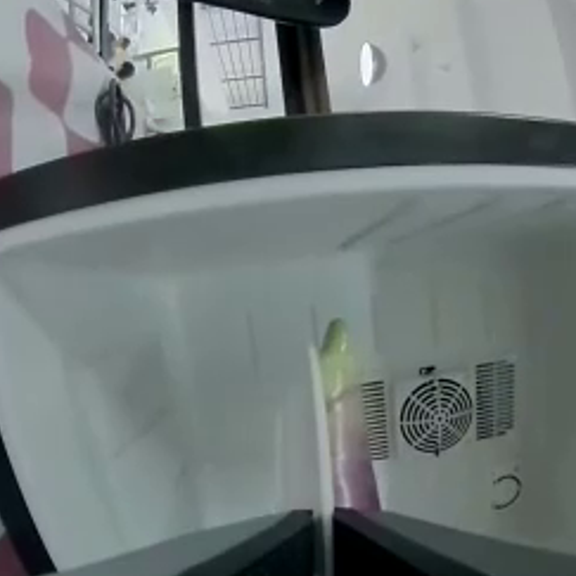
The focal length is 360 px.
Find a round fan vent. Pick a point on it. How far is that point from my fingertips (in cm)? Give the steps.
Where the fingertips would meet: at (328, 505), depth: about 11.0 cm
Round fan vent: at (437, 413), depth: about 36.1 cm
Forward = object depth - fingertip depth = 36.1 - 11.0 = 25.1 cm
Right of the fingertips: about 13.2 cm
Down from the fingertips: about 2.4 cm
Distance = sqrt(forward^2 + right^2 + down^2) = sqrt(25.1^2 + 13.2^2 + 2.4^2) = 28.5 cm
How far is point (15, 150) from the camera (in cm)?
19.7
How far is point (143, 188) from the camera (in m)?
0.110
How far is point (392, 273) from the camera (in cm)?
33.2
